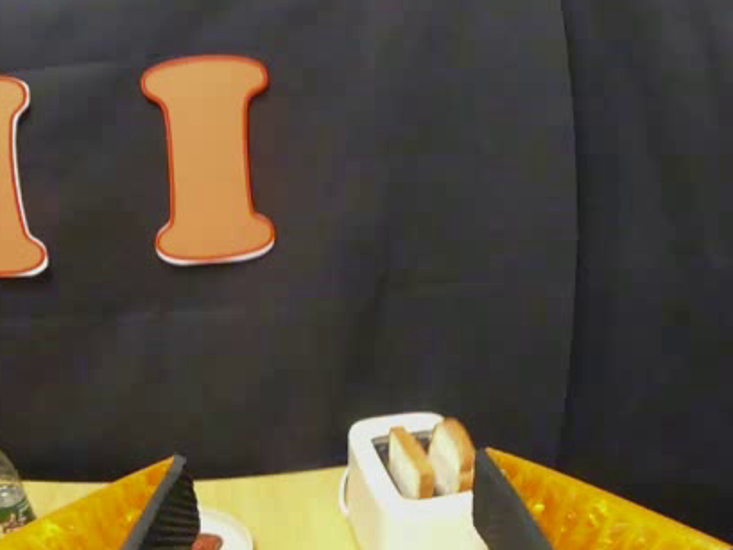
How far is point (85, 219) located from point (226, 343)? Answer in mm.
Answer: about 270 mm
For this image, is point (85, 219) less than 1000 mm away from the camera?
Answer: yep
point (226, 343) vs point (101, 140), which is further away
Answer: point (226, 343)
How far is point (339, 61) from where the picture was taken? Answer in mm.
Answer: about 710 mm
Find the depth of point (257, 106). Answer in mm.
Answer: about 700 mm
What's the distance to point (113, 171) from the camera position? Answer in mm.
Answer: about 672 mm
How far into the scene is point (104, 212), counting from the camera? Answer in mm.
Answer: about 682 mm
